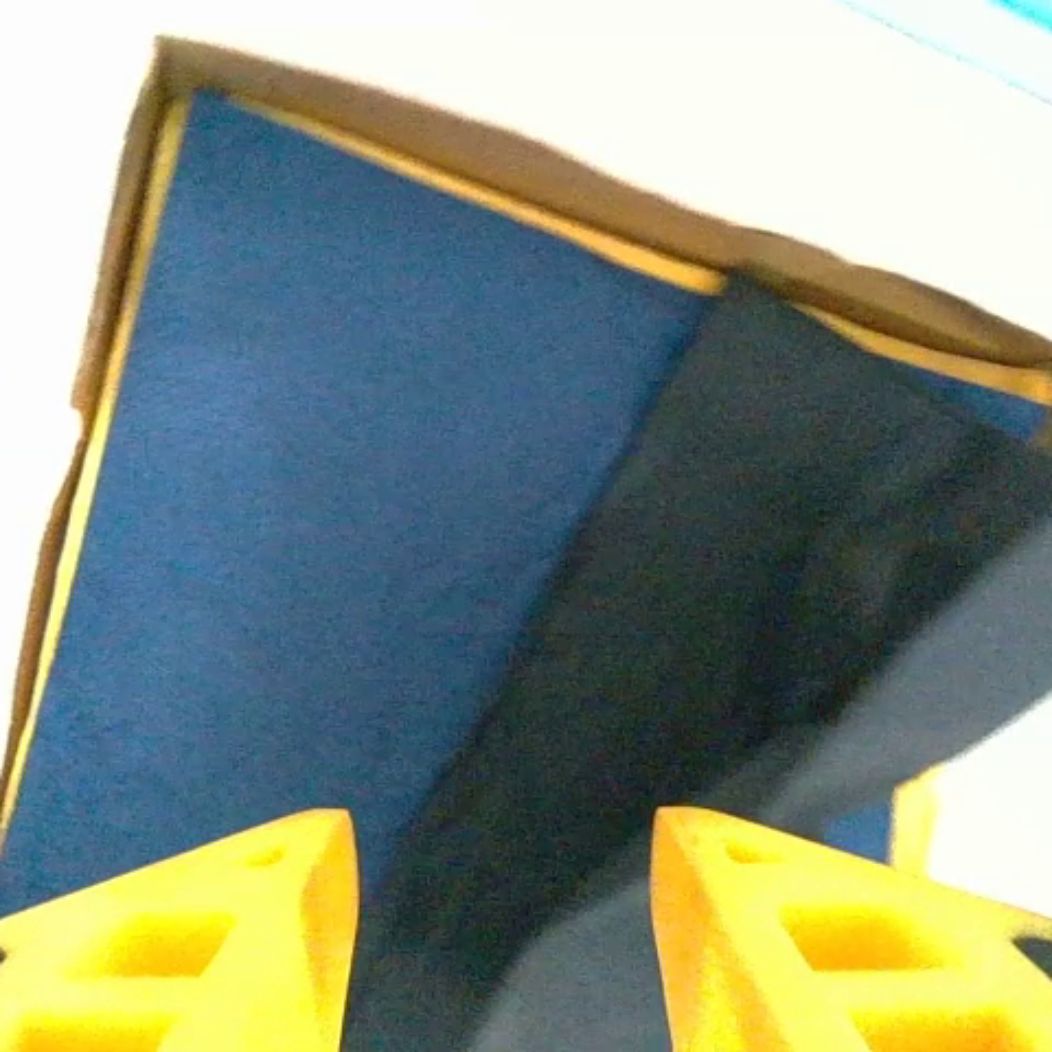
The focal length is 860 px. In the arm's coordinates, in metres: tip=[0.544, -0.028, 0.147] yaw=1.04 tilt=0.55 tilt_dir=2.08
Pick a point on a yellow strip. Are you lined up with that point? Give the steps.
Yellow strip: pixel (1031, 384)
Where the gripper would land: (371, 702)
Offset right in the picture ≈ 0.150 m
Offset up in the picture ≈ 0.068 m
Picture right, in the arm's axes = (cos(yaw), sin(yaw)) = (cos(1.04), sin(1.04)) = (0.506, 0.862)
Picture up, in the arm's axes = (-sin(yaw), cos(yaw)) = (-0.862, 0.506)
Move = offset right * picture right + offset up * picture up = 0.150 * (0.506, 0.862) + 0.068 * (-0.862, 0.506) = (0.017, 0.164) m
New position = tip + move = (0.544, -0.028) + (0.017, 0.164) = (0.561, 0.136) m
Distance to move = sqrt(0.017^2 + 0.164^2) = 0.165 m
Lined up (within 0.02 m)? 0.165 >= 0.02, so no
